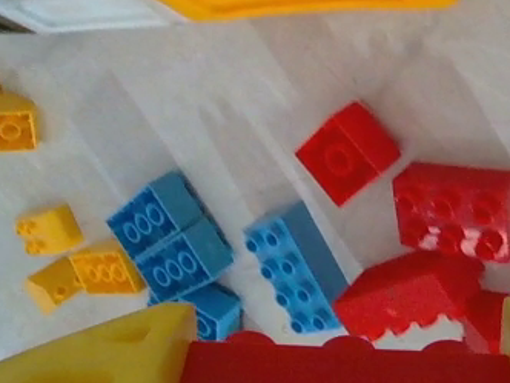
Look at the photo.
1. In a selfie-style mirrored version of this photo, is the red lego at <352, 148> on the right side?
no
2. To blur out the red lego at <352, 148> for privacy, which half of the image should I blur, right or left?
right
